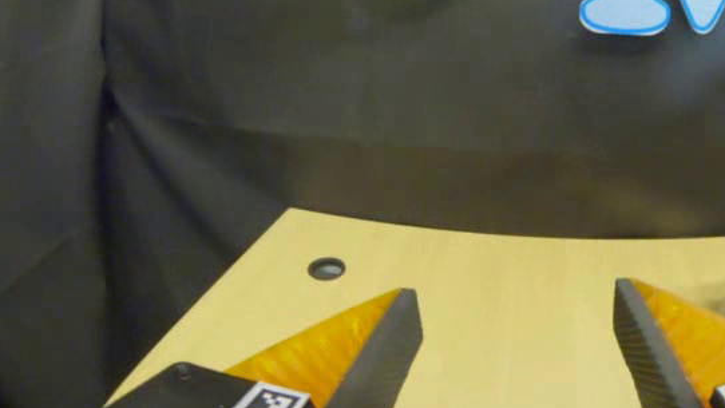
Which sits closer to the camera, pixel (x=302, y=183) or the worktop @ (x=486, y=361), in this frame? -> worktop @ (x=486, y=361)
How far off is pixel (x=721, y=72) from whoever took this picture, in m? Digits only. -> 0.40
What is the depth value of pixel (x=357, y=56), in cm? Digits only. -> 59
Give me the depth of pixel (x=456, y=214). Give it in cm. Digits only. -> 67
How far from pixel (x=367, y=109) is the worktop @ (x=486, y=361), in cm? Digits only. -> 43
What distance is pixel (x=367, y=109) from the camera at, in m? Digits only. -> 0.63
